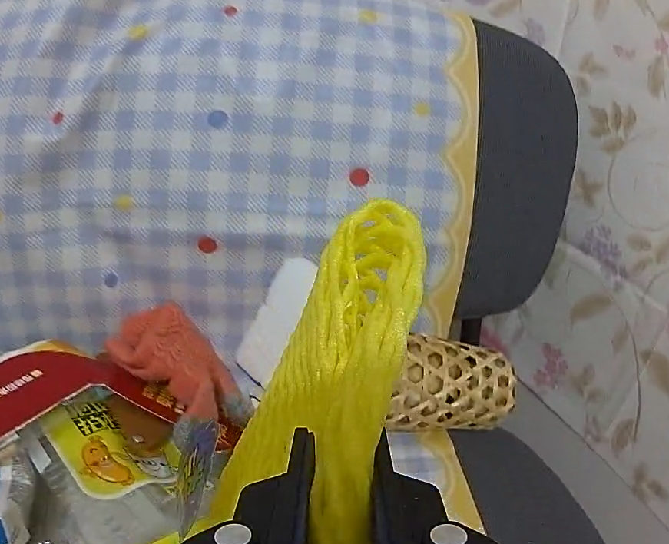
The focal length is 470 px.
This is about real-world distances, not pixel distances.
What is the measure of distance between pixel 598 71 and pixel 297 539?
0.53 meters

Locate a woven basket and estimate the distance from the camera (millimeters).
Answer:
(455, 392), 354 millimeters

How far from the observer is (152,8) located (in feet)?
1.05

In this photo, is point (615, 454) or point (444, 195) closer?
point (444, 195)

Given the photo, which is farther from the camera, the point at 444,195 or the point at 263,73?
the point at 444,195

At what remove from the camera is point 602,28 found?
0.41m

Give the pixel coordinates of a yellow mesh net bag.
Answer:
(356, 326)

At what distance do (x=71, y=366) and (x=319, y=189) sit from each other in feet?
0.76

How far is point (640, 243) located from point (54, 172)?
530 millimetres

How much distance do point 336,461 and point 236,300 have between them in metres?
0.30

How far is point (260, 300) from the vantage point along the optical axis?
38.9 cm

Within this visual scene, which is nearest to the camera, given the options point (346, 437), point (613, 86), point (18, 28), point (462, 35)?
point (346, 437)

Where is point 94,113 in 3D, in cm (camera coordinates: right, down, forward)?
(-18.1, -12.6, 31.5)

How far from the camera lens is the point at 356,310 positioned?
0.12 meters

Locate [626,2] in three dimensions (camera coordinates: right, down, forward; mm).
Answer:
(306, -299, 374)

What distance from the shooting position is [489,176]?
37.7cm

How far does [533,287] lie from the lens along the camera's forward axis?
0.41 meters

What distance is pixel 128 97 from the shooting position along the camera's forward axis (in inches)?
12.63

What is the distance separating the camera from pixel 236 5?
0.33 metres
